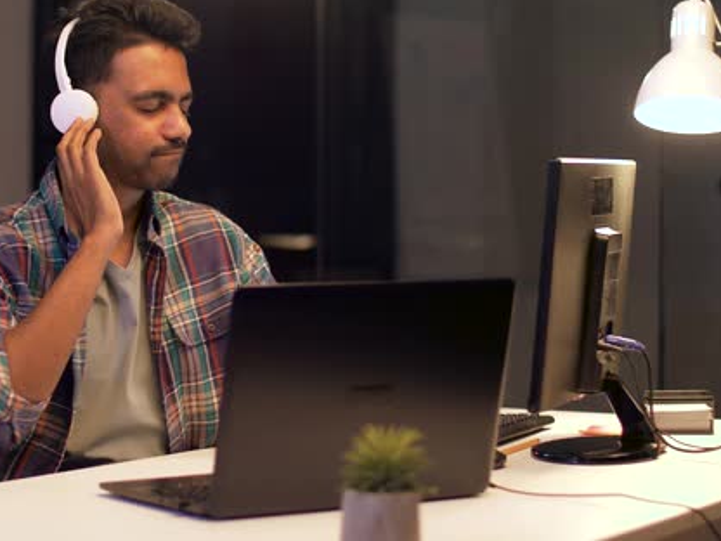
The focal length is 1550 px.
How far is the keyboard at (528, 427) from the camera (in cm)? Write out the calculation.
Opposite edges: (497, 438), (554, 418)
True size across the view ≈ 9.6 cm
Apparent size = √((554 − 497)² + (438 − 418)²) = 60 px
Depth = focal length × true size / apparent size = 1550 × 9.6 / 60 = 248.0 cm
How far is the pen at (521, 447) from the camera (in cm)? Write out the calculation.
Opposite edges: (496, 452), (540, 439)
True size across the view ≈ 7.0 cm
Apparent size = √((540 − 496)² + (452 − 439)²) = 46 px
Depth = focal length × true size / apparent size = 1550 × 7.0 / 46 = 235.9 cm
